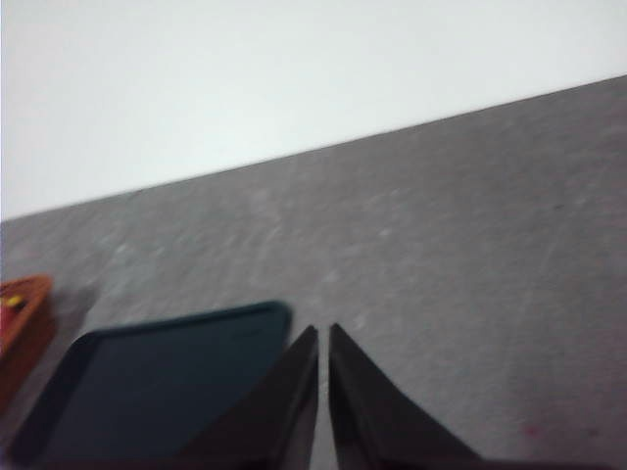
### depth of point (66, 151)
82.7 centimetres

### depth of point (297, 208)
62.7 centimetres

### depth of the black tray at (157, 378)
44.0 centimetres

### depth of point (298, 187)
67.5 centimetres

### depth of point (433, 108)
71.0 centimetres

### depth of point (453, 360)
36.3 centimetres

